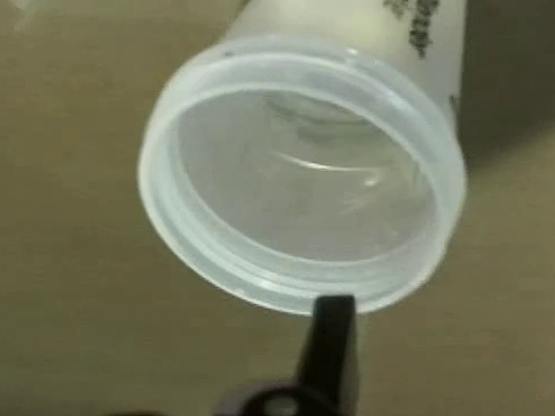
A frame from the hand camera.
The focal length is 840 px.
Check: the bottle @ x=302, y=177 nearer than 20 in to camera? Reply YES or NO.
YES
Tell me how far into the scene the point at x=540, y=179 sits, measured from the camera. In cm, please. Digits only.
36.9
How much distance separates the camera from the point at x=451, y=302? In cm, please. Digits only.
43.9
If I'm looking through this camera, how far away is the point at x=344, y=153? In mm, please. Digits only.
278
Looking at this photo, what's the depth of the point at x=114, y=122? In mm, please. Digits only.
415
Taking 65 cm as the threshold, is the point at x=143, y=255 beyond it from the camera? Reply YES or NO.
NO
